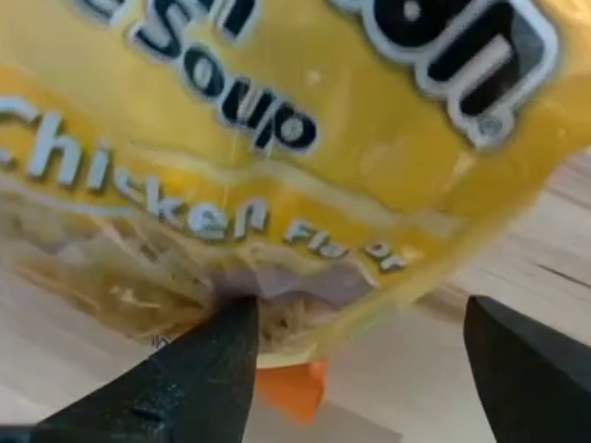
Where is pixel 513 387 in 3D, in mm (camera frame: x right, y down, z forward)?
(37, 28, 82)

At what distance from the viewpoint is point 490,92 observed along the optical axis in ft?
0.203

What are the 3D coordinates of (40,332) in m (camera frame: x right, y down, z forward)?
(-0.080, 0.035, 0.160)

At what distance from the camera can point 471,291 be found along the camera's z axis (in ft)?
0.417

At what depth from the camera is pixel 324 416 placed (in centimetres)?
13.7

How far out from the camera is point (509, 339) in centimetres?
8.3

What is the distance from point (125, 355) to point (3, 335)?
4.4 centimetres

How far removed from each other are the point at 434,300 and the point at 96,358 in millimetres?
103

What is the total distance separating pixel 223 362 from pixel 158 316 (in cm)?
2.5

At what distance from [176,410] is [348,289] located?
1.45 inches

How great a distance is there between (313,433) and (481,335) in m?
0.065

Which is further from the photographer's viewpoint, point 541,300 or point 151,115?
point 541,300

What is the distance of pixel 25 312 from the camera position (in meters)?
0.162

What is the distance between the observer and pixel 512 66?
0.197ft

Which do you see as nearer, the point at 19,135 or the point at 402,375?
the point at 19,135

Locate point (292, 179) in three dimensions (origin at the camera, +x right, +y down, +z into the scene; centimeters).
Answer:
(0.0, -0.6, 7.3)

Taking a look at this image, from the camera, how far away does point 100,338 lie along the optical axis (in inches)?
6.10

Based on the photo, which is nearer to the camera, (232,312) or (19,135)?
(19,135)

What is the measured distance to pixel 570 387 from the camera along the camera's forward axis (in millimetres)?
66

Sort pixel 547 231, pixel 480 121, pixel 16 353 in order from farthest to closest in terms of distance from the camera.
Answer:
pixel 16 353 → pixel 547 231 → pixel 480 121

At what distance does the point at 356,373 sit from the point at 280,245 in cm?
7.0

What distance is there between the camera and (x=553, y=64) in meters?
0.060

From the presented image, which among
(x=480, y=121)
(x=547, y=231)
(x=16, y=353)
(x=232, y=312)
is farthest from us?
(x=16, y=353)
